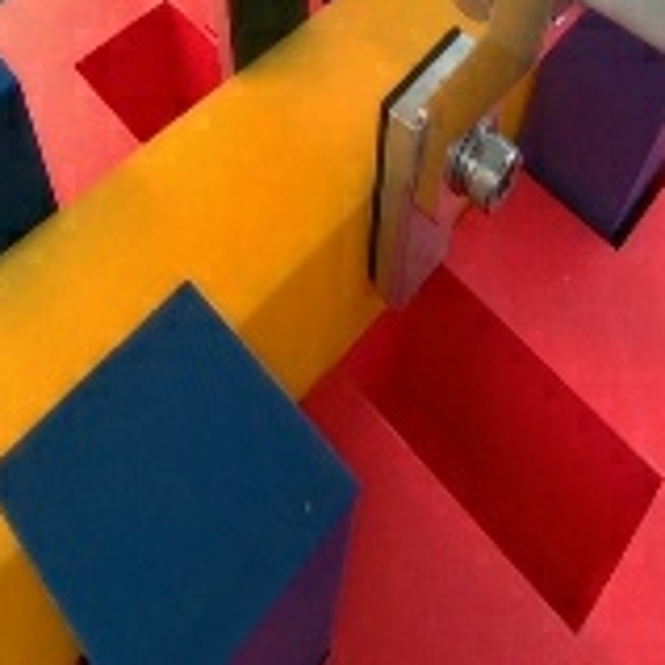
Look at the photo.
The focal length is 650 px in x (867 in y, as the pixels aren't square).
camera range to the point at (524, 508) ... 18 centimeters
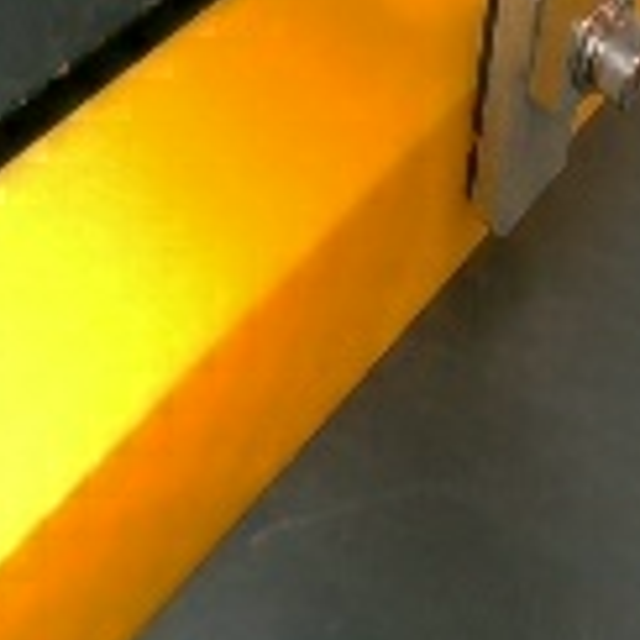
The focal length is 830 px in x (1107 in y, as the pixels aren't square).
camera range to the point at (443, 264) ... 14 centimeters
